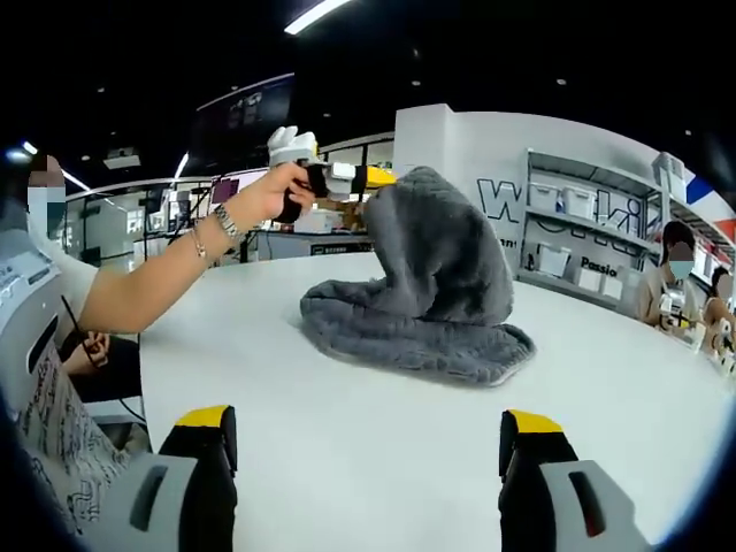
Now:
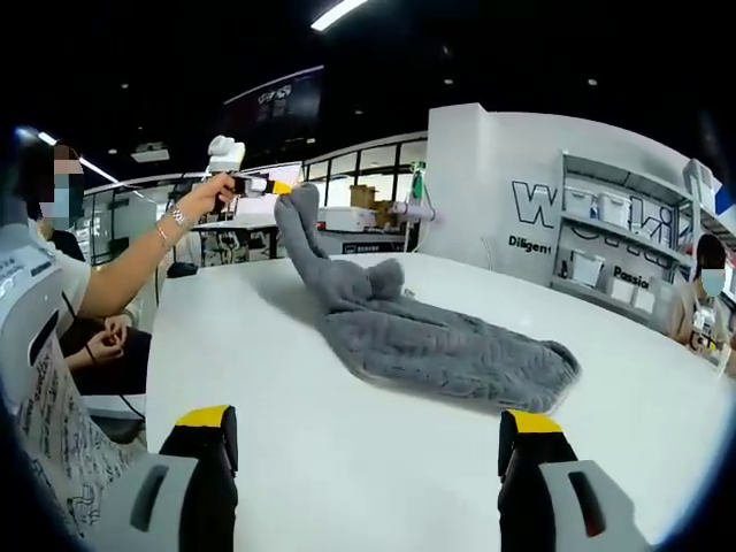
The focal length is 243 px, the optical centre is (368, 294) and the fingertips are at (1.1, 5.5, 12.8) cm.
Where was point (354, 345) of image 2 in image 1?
[324, 329]
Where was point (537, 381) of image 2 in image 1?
[490, 359]
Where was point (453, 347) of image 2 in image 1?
[410, 331]
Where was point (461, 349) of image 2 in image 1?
[418, 332]
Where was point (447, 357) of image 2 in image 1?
[406, 339]
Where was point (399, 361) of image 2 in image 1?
[361, 342]
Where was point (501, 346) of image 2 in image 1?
[456, 329]
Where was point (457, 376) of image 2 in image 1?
[409, 351]
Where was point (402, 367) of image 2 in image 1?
[363, 346]
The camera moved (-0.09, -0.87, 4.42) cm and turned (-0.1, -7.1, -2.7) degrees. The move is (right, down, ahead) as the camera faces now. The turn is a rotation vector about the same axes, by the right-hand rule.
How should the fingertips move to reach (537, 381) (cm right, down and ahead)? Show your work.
Match in image 1: (490, 359)
Lens distortion: too large to triangulate
Estimated depth: about 22.6 cm
Right of the camera: about 20.3 cm
Down from the camera: about 10.3 cm
From the fingertips = (right, down, depth) - fingertips = (20.3, 10.3, 22.6) - (1.1, 5.5, 12.8) = (19.2, 4.8, 9.8) cm
Would closing now pinch that exact spot? no
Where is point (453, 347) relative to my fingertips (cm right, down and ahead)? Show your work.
Match in image 1: (410, 331)
Lens distortion: too large to triangulate
Estimated depth: about 28.2 cm
Right of the camera: about 10.5 cm
Down from the camera: about 6.5 cm
From the fingertips = (right, down, depth) - fingertips = (10.5, 6.5, 28.2) - (1.1, 5.5, 12.8) = (9.4, 1.0, 15.4) cm
Would closing now pinch that exact spot? no
